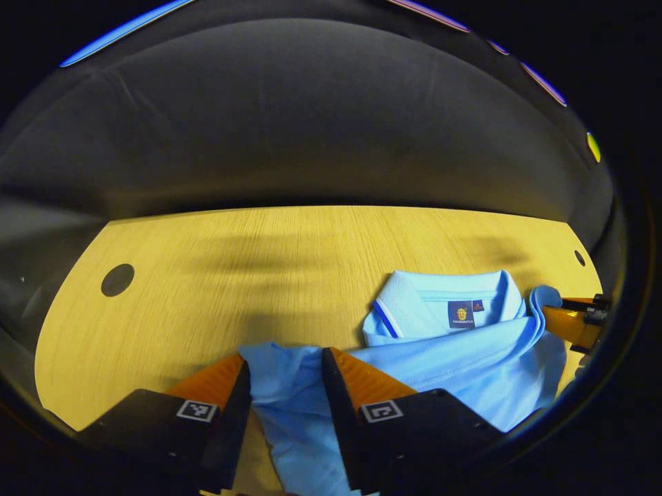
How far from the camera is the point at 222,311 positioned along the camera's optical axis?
0.170m

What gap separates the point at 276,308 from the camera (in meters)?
0.180

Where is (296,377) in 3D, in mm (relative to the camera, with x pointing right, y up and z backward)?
(-19, -100, -125)

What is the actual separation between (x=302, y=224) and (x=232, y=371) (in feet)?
0.645

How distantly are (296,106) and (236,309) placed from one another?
21.8cm

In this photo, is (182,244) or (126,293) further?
(182,244)

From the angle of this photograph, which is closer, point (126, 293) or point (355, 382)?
point (355, 382)

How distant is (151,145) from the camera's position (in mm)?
150

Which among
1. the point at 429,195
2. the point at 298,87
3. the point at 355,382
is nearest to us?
the point at 355,382

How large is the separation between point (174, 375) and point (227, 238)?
6.94 inches

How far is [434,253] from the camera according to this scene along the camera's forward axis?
243mm

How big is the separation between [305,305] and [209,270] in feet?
0.349

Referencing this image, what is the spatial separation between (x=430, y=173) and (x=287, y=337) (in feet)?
0.868

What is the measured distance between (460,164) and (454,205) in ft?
0.294

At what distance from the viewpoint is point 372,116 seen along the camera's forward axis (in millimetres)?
184

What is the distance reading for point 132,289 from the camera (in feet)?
0.535

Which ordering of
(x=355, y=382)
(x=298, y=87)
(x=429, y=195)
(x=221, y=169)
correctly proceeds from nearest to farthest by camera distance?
(x=355, y=382), (x=298, y=87), (x=221, y=169), (x=429, y=195)

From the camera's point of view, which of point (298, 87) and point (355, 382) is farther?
point (298, 87)

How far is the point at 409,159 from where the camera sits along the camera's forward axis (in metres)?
0.234

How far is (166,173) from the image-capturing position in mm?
185

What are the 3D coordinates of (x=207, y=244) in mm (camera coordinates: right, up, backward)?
(-139, 5, -222)

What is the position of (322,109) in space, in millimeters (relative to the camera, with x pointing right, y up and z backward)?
(-1, 147, -168)

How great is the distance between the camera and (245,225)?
24.8 cm
